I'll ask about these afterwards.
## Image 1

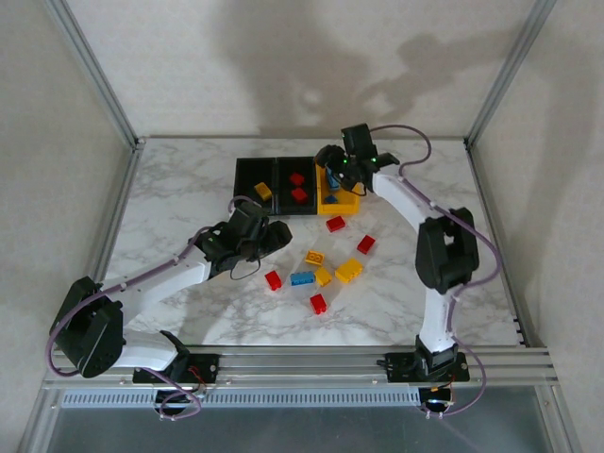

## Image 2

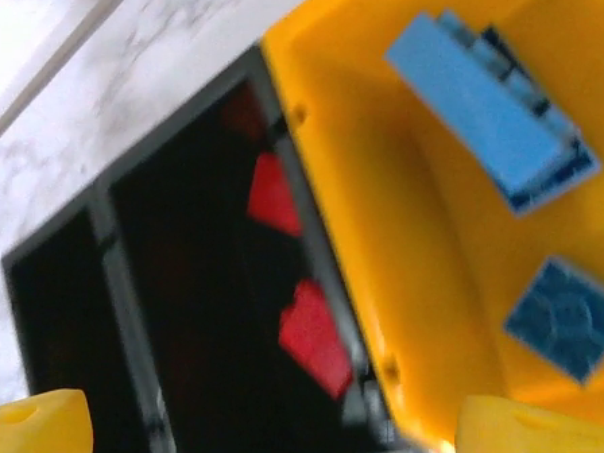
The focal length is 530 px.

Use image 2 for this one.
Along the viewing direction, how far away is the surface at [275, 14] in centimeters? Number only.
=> 28.5
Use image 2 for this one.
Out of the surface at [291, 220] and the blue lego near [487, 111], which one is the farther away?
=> surface at [291, 220]
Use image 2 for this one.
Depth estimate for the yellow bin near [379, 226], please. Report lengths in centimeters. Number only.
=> 18.0
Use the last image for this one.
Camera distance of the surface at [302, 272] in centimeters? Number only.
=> 27.8
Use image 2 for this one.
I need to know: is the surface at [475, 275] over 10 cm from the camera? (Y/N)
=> Y
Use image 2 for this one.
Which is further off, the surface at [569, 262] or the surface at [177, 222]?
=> surface at [177, 222]
